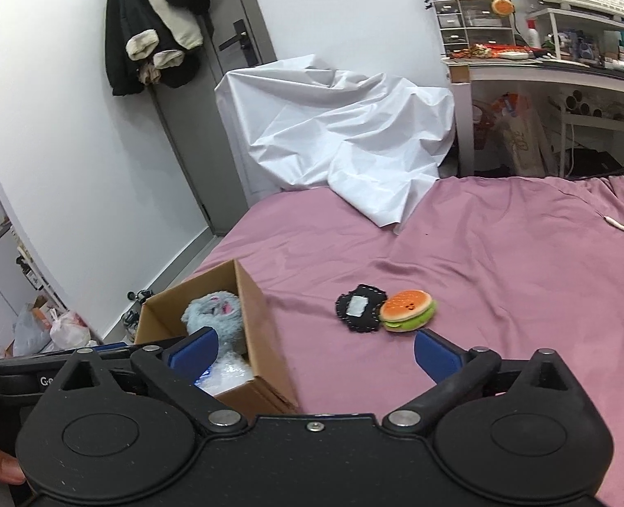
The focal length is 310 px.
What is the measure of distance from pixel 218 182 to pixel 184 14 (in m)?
0.88

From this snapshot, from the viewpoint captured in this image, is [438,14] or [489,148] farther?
[489,148]

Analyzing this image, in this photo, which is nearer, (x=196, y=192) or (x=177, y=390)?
(x=177, y=390)

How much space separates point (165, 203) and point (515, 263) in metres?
1.57

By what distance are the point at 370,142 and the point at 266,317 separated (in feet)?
1.70

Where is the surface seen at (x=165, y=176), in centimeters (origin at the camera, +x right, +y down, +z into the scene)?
(-77.7, -40.8, 145.8)

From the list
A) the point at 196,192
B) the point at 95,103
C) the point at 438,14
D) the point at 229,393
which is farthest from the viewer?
the point at 196,192

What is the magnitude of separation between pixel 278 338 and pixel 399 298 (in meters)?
0.16

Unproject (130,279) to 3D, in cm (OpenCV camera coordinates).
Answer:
(-88.5, 12.7, 130.3)

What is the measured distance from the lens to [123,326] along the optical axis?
1.21 m

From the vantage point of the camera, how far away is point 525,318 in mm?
264

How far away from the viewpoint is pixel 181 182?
5.112 feet

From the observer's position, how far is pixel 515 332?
0.25 meters

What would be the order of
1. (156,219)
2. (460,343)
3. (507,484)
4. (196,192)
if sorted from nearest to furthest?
(507,484) < (460,343) < (156,219) < (196,192)

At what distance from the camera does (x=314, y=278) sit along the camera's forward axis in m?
0.44

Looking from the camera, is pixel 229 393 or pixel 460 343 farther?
pixel 460 343

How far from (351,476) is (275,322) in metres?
0.36

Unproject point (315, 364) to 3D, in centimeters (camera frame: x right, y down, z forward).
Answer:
(0.4, 12.2, 32.1)

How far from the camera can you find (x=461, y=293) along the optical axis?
32.9 cm

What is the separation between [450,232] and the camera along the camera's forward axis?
429 millimetres

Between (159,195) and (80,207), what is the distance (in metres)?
0.46

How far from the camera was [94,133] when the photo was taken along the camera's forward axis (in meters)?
1.05

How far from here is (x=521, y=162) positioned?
710 mm
